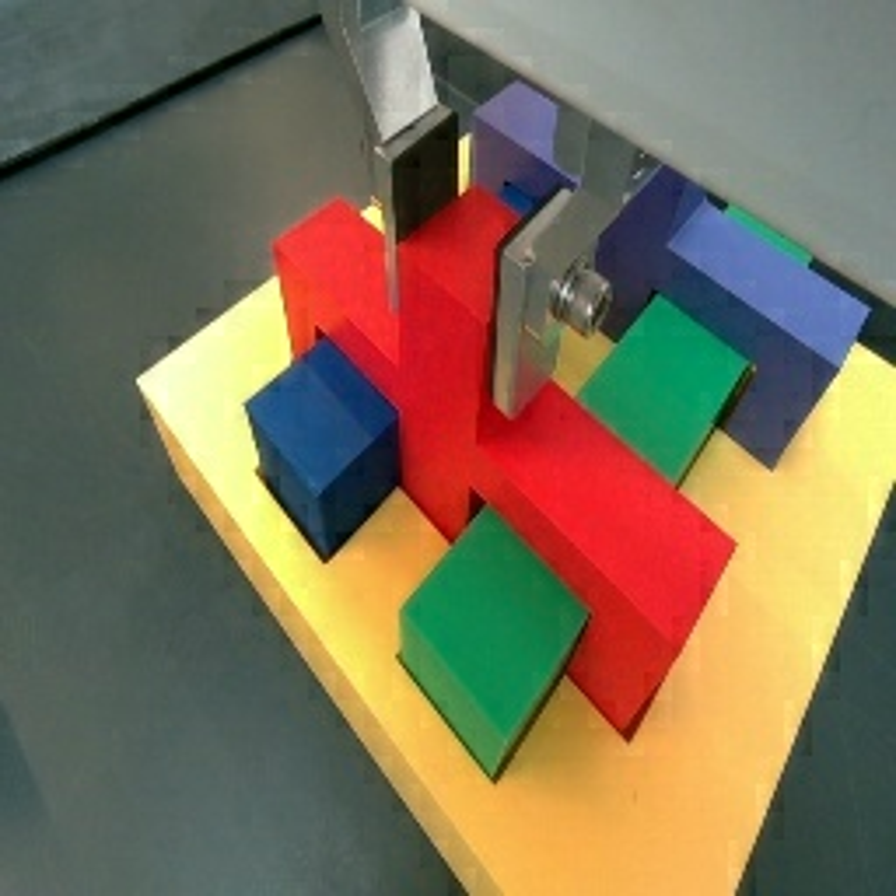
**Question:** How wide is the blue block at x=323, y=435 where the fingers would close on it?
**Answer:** 44 millimetres.

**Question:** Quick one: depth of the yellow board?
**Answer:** 149 millimetres.

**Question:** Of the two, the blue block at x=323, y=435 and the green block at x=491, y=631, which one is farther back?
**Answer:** The blue block.

